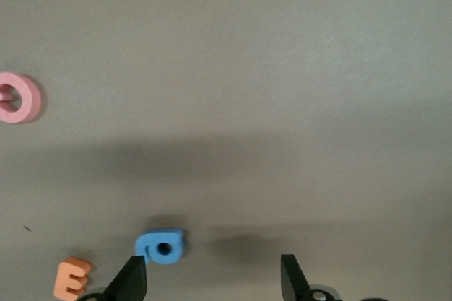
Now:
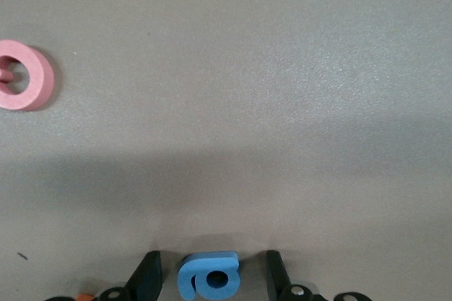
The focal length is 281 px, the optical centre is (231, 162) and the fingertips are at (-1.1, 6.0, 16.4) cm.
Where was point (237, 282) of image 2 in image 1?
[179, 251]
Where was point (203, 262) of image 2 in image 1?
[154, 235]
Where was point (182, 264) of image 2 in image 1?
[139, 236]
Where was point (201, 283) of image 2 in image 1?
[153, 251]
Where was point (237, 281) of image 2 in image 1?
[180, 250]
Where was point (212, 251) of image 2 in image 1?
[163, 228]
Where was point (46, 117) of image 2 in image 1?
[39, 126]
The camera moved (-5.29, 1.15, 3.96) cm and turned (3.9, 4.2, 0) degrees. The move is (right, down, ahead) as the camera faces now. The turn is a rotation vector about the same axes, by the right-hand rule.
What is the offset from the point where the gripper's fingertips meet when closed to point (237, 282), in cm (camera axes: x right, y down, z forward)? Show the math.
Same point in image 1: (179, 251)
Lens distortion: small
Corrected for the turn = (179, 251) rotated by (-3.9, -4.2, 0) degrees = (156, 274)
Shift in x = 156 - 237 = -81 px
Pixels from centre = 156 - 231 = -75 px
Depth = (focal length · move right - pixels from centre · move ahead) / shift = (281 · (-5.29) - (-75) · 3.96) / (-81) = (-1486.49 - (-297)) / (-81) = -1189.49 / (-81) = 14.7 cm
Right of the camera = (x - centre x) · depth / focal length = (237 - 231) · 14.7 / 281 = 0.3 cm
Down from the camera = (y - centre y) · depth / focal length = (282 - 162) · 14.7 / 281 = 6.3 cm
From the fingertips = (right, down, depth) - fingertips = (0.3, 6.3, 14.7) - (-1.1, 6.0, 16.4) = (1.4, 0.3, -1.7) cm
Between the fingers? yes
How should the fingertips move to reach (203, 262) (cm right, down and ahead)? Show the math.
Same point in image 1: (154, 235)
Lens distortion: small
Corrected for the turn = (154, 235) rotated by (-3.9, -4.2, 0) degrees = (129, 258)
Shift in x = 129 - 203 = -74 px
Pixels from centre = 129 - 231 = -102 px
Depth = (focal length · move right - pixels from centre · move ahead) / shift = (281 · (-5.29) - (-102) · 3.96) / (-74) = (-1486.49 - (-403.92)) / (-74) = -1082.57 / (-74) = 14.6 cm
Right of the camera = (x - centre x) · depth / focal length = (203 - 231) · 14.6 / 281 = -1.5 cm
Down from the camera = (y - centre y) · depth / focal length = (262 - 162) · 14.6 / 281 = 5.2 cm
From the fingertips = (right, down, depth) - fingertips = (-1.5, 5.2, 14.6) - (-1.1, 6.0, 16.4) = (-0.4, -0.8, -1.8) cm
Between the fingers? yes
